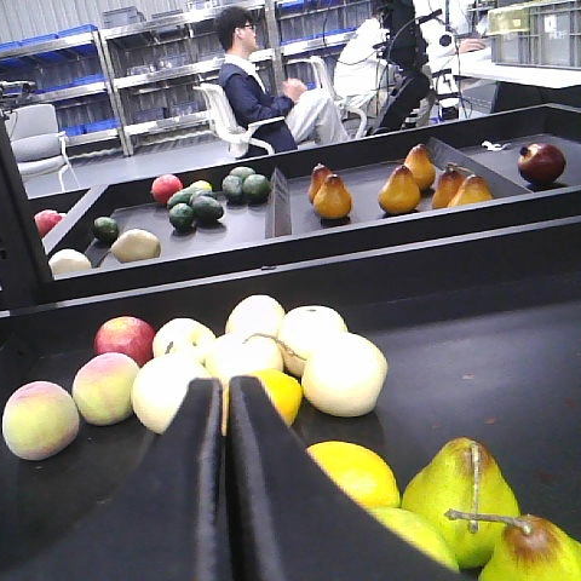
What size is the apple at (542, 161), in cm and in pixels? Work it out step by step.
Physical size: about 7.5 cm
Endpoints: (542, 143), (542, 184)
Size in pixels = 184 - 143 = 41 px
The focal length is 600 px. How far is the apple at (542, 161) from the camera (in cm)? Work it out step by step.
Distance = focal length * physical size / size in pixels = 600 * 7.5 / 41 = 109.8 cm
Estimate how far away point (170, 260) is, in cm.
91.8
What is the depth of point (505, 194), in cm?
102.1
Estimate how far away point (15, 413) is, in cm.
60.9
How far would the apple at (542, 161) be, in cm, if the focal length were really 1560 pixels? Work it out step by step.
Distance = focal length * physical size / size in pixels = 1560 * 7.5 / 41 = 285.4 cm
